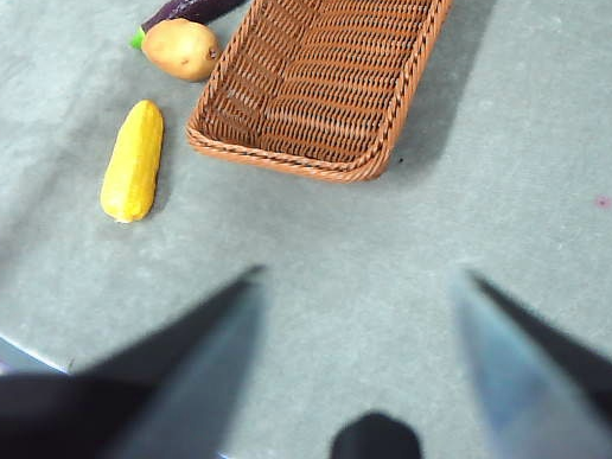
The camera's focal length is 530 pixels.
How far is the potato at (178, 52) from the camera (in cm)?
53.9
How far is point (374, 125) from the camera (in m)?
0.468
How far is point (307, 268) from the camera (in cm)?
43.3
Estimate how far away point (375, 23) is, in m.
0.523
